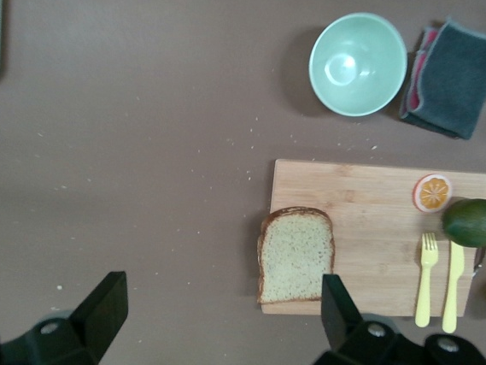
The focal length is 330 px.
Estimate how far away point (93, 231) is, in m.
0.467
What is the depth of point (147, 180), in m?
0.459
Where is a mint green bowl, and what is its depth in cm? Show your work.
Location: (358, 59)
Edges: (358, 13), (358, 115)
Size in the image = 115 - 13 = 102 px
Physical size ≈ 12.1 cm
Distance from the camera = focal length × physical size / size in the image = 330 × 12.1 / 102 = 39.1 cm
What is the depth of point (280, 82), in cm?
44.6
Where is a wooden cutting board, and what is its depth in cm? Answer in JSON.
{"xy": [378, 223], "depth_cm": 48.3}
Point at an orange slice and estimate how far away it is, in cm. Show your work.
Location: (433, 189)
Edges: (432, 173), (432, 212)
Size in the image = 212 - 173 = 39 px
Physical size ≈ 5.8 cm
Distance from the camera = focal length × physical size / size in the image = 330 × 5.8 / 39 = 49.1 cm
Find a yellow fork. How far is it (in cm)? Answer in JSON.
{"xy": [430, 250], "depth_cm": 48.6}
